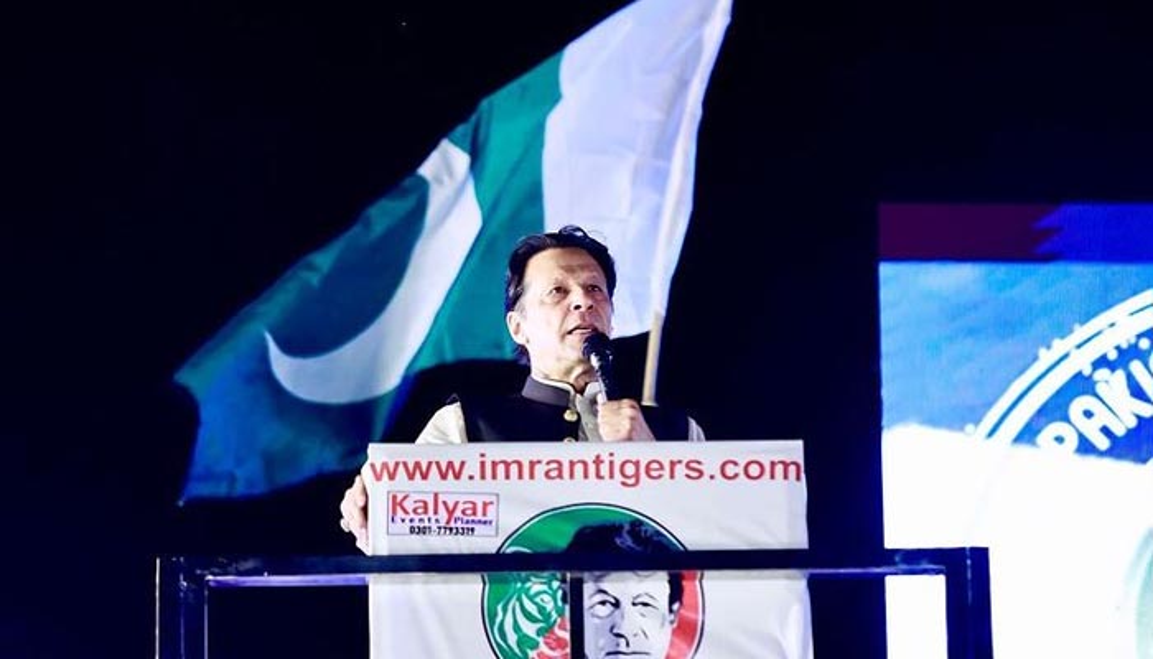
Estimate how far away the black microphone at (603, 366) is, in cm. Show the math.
Edge pixels: (594, 331), (605, 401)
Physical size parallel to the image plane ≈ 14.6 cm
Size in the image = sqrt((605 - 594)^2 + (401 - 331)^2) = 71 px
Focal length ≈ 3570 px
Depth = focal length * physical size / size in the image = 3570 * 14.6 / 71 = 734.1 cm
